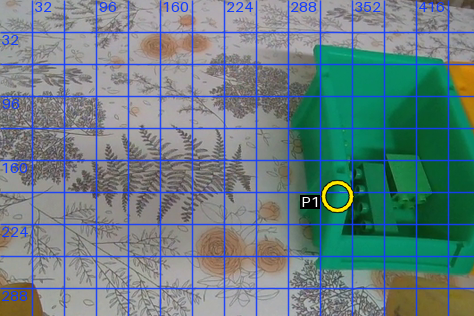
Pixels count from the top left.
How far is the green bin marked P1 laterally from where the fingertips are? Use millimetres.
right by 87 millimetres
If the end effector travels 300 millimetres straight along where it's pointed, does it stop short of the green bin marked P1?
no
